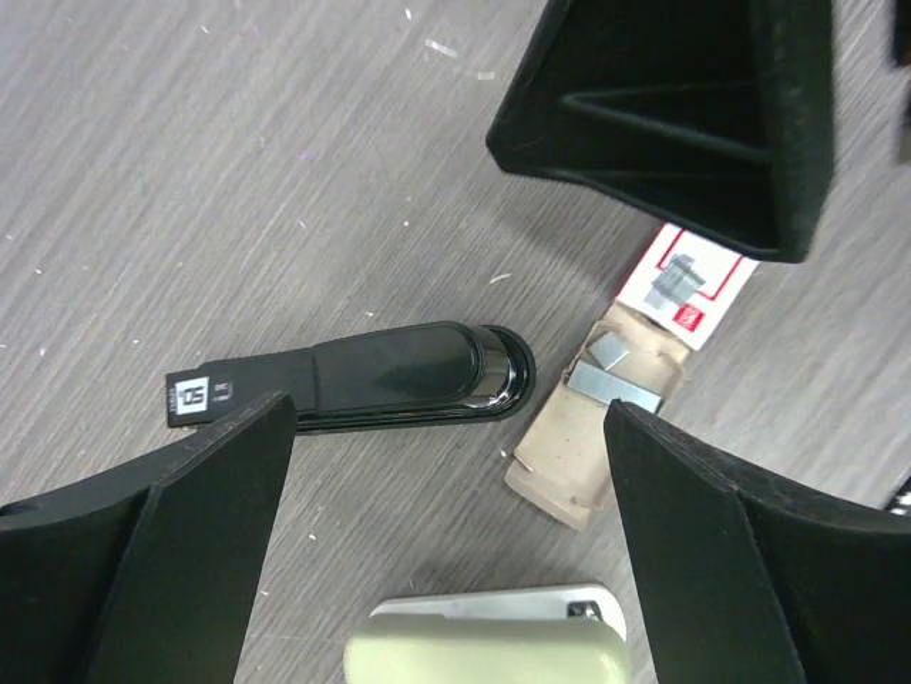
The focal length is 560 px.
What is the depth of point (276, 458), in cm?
13.6
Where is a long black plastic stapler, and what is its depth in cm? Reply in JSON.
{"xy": [385, 378], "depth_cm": 18.7}
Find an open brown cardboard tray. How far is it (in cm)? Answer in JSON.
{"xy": [570, 456], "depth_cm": 23.4}
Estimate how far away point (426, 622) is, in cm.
20.9
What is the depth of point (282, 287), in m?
0.265
